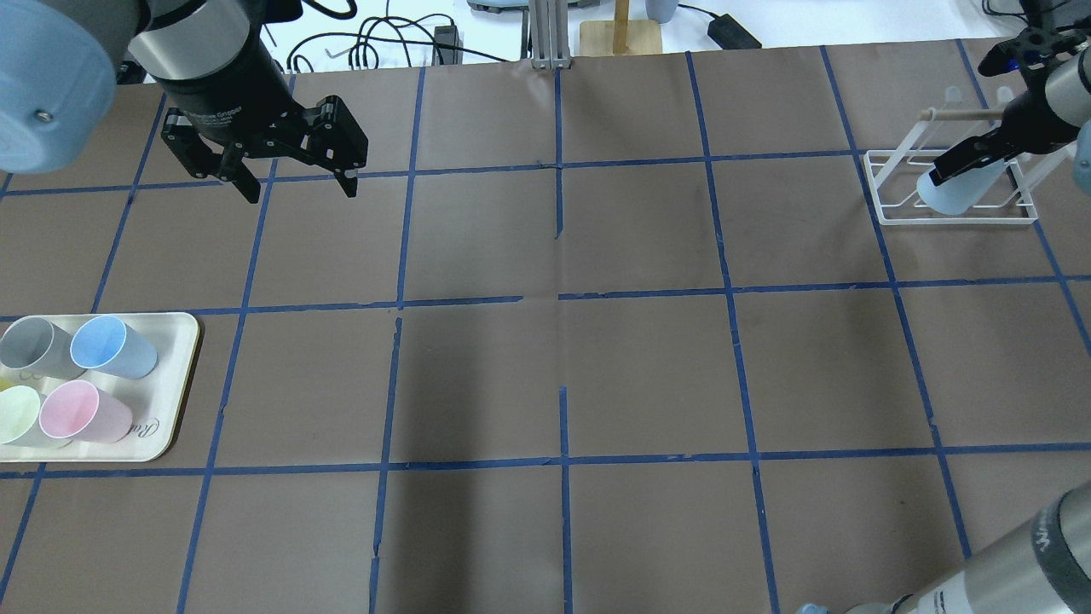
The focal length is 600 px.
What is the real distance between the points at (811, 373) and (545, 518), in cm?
41.0
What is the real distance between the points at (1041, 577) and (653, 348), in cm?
54.0
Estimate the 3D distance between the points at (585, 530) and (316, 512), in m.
0.348
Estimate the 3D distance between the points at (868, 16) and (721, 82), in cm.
41.8
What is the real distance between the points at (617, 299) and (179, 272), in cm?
69.0
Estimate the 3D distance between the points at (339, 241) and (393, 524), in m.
0.443
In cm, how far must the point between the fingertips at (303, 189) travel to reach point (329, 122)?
11.9
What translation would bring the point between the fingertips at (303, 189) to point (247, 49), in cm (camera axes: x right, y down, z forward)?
2.6, -6.3, -15.6
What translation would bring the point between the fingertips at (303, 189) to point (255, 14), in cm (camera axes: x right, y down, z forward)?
2.5, -9.3, -14.4
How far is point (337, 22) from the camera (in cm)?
126.0
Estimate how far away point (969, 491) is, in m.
0.745
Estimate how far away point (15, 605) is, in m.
0.745
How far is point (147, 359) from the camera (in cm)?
85.7
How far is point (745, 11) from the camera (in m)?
1.214
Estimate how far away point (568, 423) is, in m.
0.803
